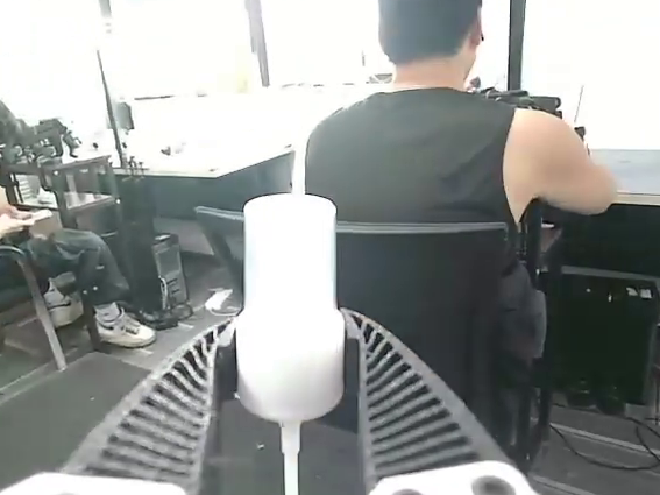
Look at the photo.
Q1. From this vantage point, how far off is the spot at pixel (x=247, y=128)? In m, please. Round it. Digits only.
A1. 2.8

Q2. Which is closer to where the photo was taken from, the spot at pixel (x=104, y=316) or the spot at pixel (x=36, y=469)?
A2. spot at pixel (x=36, y=469)

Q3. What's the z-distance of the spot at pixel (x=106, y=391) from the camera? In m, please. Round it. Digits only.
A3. 0.7

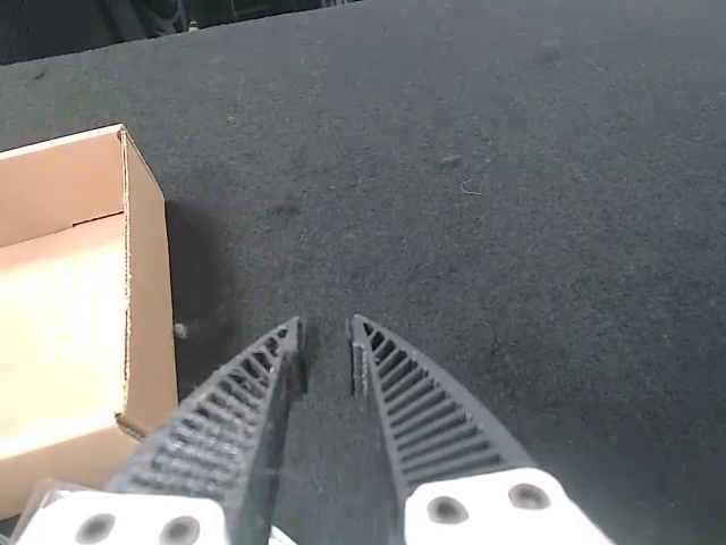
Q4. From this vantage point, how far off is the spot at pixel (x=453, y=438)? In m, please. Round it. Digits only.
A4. 0.1

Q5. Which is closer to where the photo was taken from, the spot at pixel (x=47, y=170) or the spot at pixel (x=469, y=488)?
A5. spot at pixel (x=469, y=488)

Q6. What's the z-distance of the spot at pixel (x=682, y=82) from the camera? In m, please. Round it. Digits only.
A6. 0.3

